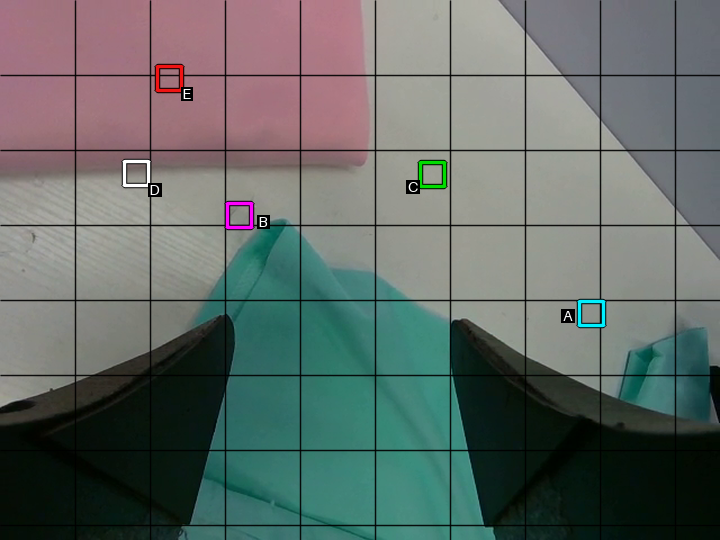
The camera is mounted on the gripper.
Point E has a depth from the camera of 19.5 cm.
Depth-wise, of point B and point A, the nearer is point B.
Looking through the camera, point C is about 29.8 cm away.
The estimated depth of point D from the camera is 21.5 cm.
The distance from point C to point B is 13.4 cm.
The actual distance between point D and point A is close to 35.6 cm.
